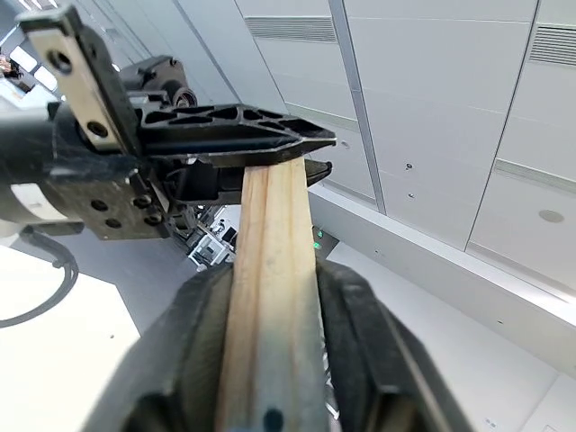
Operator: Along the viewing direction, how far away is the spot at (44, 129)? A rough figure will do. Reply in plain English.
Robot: 114 mm.
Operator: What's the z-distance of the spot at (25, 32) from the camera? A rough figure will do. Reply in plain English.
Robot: Roughly 85 mm from the viewpoint.
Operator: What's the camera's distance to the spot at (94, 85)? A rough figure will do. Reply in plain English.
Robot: It's 99 mm away.
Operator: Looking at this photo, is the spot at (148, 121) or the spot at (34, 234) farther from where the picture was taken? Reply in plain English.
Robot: My answer is the spot at (34, 234).
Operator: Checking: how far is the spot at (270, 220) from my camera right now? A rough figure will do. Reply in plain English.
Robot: Roughly 107 mm from the viewpoint.
